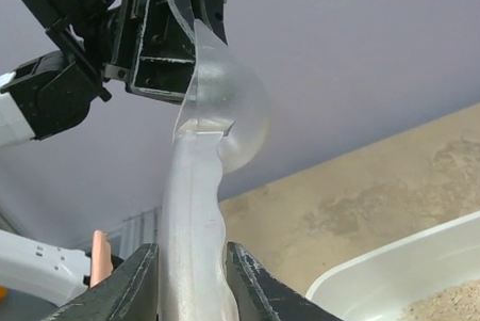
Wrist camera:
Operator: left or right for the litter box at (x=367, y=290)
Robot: Right.
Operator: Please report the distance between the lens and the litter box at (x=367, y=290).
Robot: Around 19.1 in.
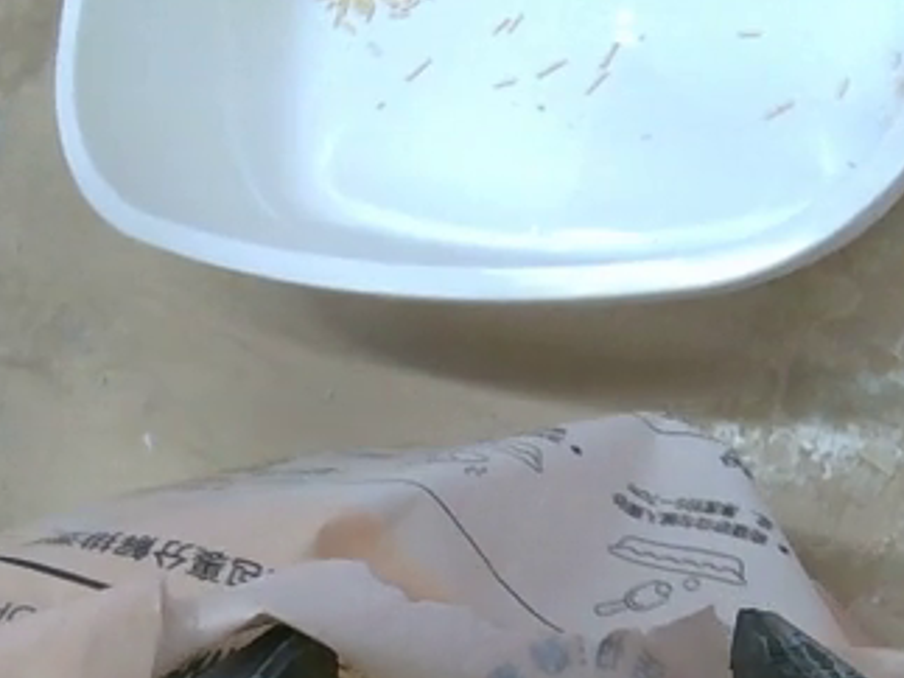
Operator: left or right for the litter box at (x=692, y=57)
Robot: Right.
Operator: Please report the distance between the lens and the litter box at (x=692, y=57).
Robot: Around 12.8 in.
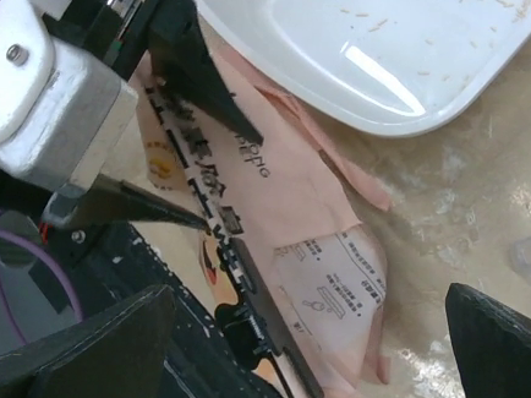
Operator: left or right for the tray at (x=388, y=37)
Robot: Right.
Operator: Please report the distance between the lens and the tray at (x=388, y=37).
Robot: Around 15.6 in.
